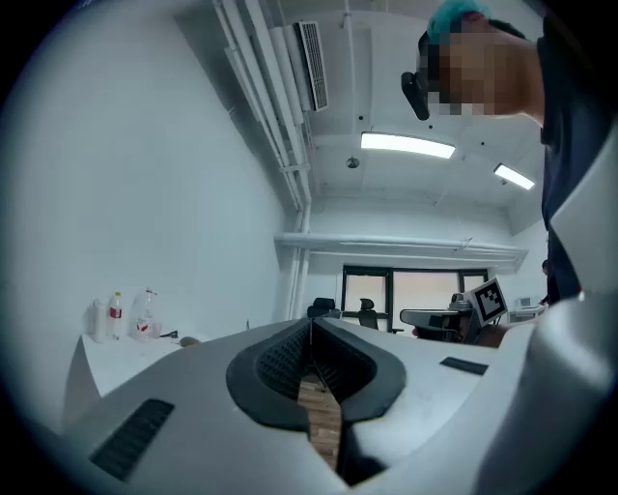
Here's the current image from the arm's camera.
Input: Work out which of pixel <416, 260> and pixel <257, 300> is closer to the camera.
Output: Looks like pixel <257, 300>.
Input: Work out which of pixel <243, 328> and pixel <347, 197> is closer to the camera.
Output: Looks like pixel <243, 328>.
Input: Work out which of pixel <273, 210> and pixel <255, 135> is closer to the camera.
Output: Looks like pixel <255, 135>.
